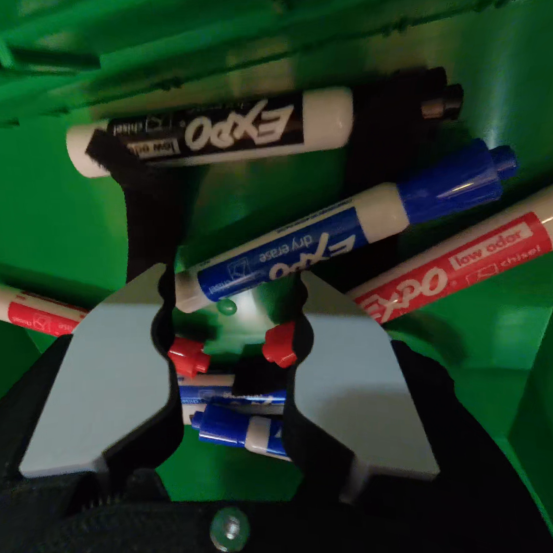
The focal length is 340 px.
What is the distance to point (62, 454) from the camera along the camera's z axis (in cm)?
5.7

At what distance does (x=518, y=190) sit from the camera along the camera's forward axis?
4.93 inches

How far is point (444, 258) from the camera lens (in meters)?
0.12

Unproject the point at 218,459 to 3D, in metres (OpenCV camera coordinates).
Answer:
(-0.035, 0.108, 0.190)

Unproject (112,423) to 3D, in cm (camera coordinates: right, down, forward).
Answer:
(-3.4, 3.0, 6.4)

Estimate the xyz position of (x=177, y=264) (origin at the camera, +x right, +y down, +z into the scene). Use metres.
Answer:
(-0.046, -0.005, 0.151)

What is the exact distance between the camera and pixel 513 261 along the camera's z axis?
4.51 inches

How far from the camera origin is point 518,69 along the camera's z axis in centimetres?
10.9

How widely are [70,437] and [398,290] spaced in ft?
0.35

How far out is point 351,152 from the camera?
112 millimetres

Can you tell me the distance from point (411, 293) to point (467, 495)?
70 mm

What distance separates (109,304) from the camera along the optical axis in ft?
0.32

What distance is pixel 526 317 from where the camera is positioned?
14.8 cm

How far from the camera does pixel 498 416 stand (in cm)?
17.8
